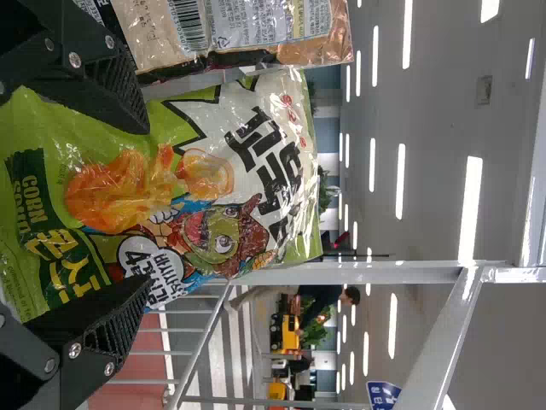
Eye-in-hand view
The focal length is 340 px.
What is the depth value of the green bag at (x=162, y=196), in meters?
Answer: The camera is 0.206m from the green bag at (x=162, y=196).
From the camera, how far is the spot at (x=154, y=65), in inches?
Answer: The spot at (x=154, y=65) sits about 8.5in away.
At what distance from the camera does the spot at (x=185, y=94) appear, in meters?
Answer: Roughly 0.231m from the viewpoint.
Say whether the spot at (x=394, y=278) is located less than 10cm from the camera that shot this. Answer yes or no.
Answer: No.
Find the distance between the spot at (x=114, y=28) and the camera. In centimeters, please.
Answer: About 19.8cm.
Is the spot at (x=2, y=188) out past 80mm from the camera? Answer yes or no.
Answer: Yes.
